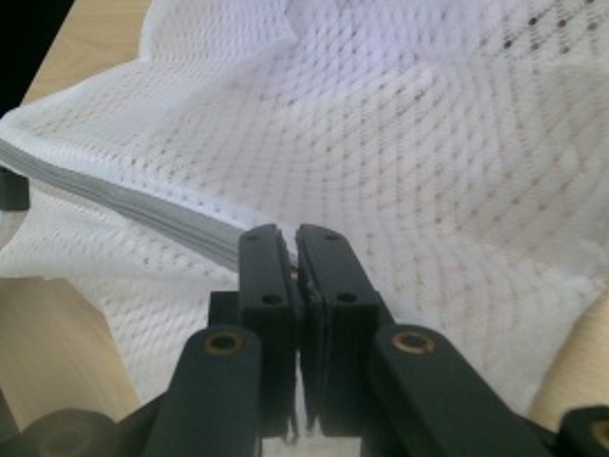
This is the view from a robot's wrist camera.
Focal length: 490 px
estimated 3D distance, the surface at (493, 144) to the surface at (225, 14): 167 mm
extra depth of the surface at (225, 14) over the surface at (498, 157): 101 mm
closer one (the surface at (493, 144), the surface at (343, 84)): the surface at (493, 144)
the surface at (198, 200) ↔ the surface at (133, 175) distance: 31 mm
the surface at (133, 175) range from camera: 166 mm
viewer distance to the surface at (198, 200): 153 mm
